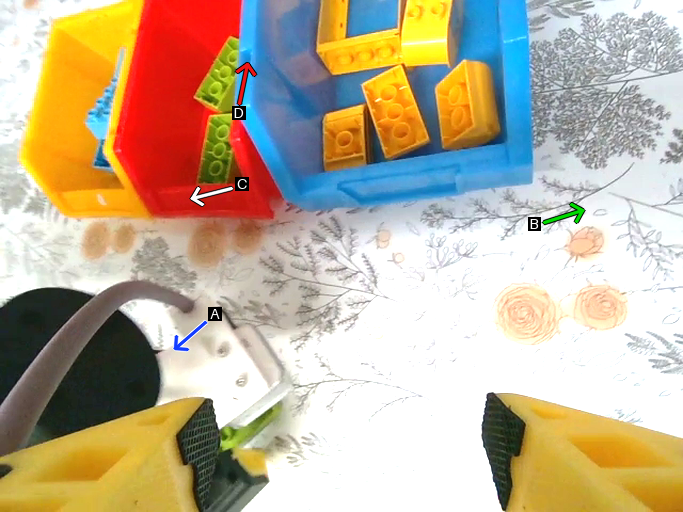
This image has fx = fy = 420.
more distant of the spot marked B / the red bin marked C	red bin marked C
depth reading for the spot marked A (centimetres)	21.8
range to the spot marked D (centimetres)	23.7
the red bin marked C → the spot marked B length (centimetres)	27.8
